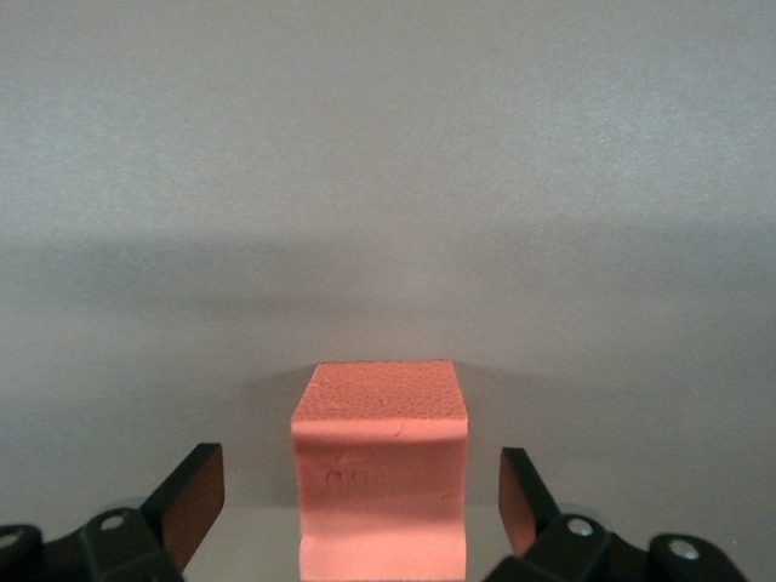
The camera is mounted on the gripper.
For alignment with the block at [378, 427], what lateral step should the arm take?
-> right by 6 millimetres
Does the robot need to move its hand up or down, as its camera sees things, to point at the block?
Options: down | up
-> up
